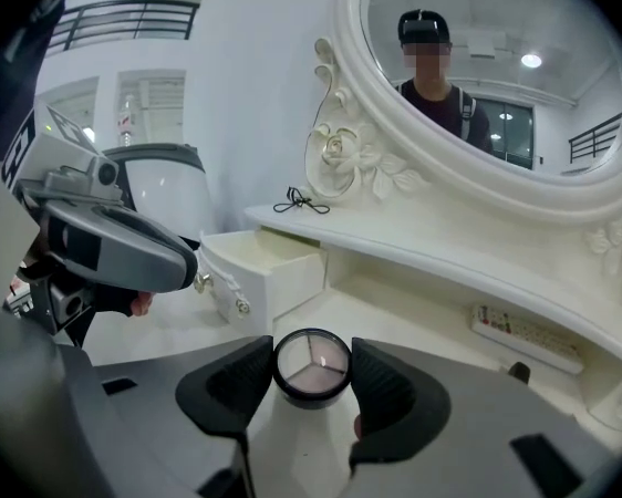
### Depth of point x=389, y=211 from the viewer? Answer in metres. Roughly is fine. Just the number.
0.24

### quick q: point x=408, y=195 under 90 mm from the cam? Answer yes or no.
No.

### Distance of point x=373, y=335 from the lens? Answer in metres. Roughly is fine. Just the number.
0.15

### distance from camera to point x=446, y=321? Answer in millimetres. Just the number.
160

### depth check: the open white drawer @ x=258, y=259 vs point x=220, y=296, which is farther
open white drawer @ x=258, y=259

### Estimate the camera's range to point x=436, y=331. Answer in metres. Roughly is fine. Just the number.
0.15

